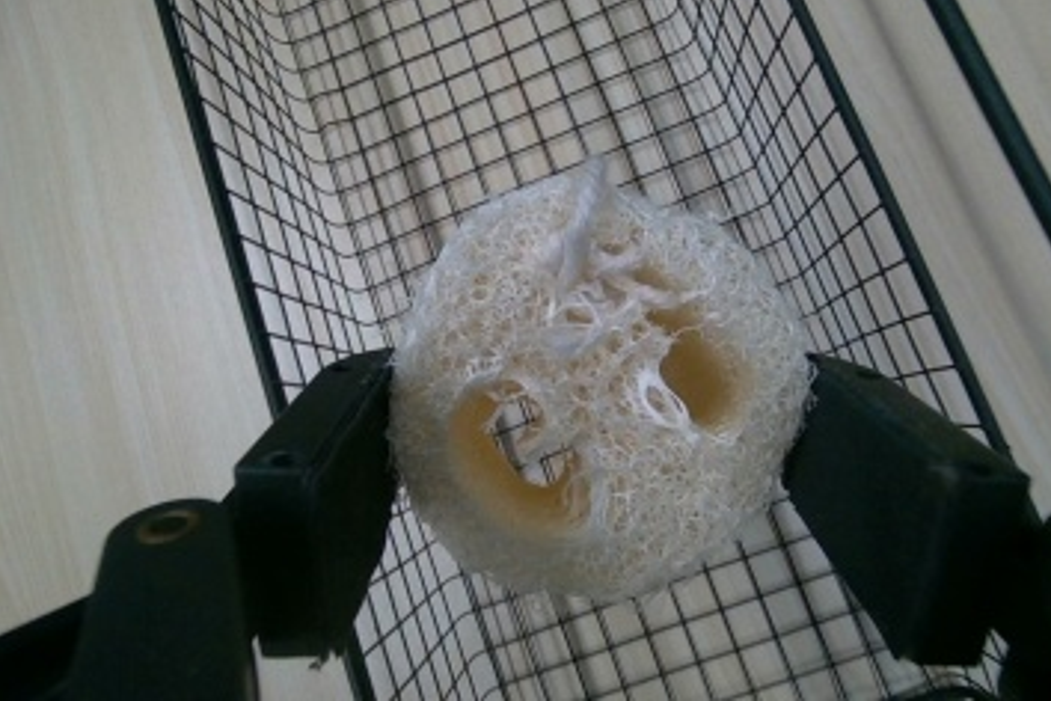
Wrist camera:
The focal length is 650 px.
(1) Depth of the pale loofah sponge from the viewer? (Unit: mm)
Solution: Depth: 77 mm.
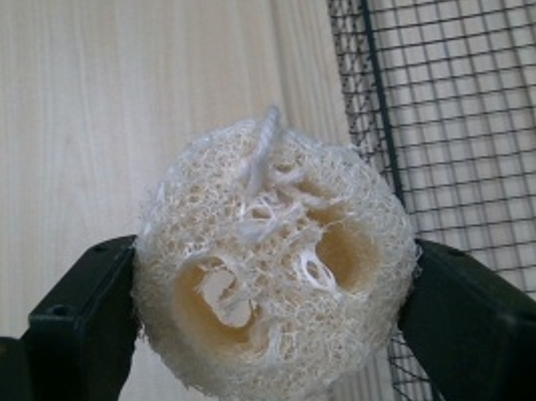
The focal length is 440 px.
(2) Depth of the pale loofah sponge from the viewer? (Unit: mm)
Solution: Depth: 77 mm.
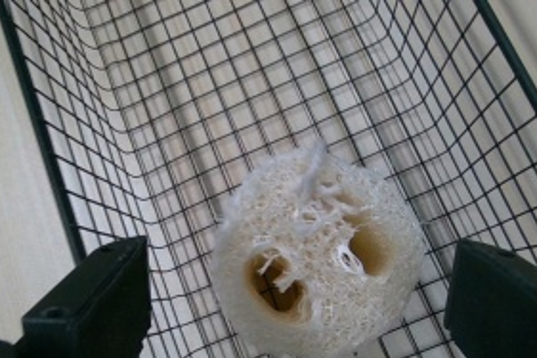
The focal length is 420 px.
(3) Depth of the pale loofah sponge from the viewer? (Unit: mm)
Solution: Depth: 120 mm.
